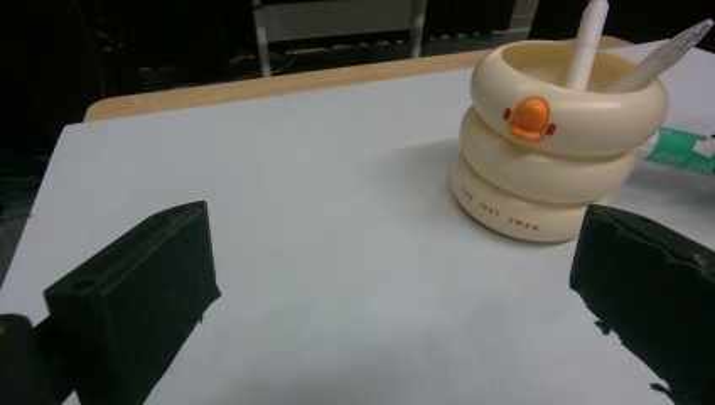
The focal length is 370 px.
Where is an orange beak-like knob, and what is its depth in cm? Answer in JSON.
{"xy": [530, 118], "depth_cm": 18.0}
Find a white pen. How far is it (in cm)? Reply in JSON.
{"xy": [594, 29], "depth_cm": 20.7}
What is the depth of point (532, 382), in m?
0.170
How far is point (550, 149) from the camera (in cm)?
18.7
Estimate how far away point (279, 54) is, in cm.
198.6
